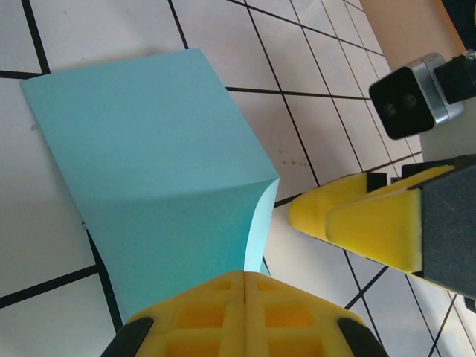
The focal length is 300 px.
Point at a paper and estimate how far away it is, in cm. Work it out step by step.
Pixel: (169, 174)
Opposite edges: (77, 204), (250, 128)
Span in pixels = √((250 - 77)² + (204 - 128)²) = 189 px
Physical span ≈ 10.4 cm
Depth = focal length · physical span / span in pixels = 300 · 10.4 / 189 = 16.5 cm
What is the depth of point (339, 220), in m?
0.13
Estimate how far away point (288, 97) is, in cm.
29.1
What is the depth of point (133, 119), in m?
0.16
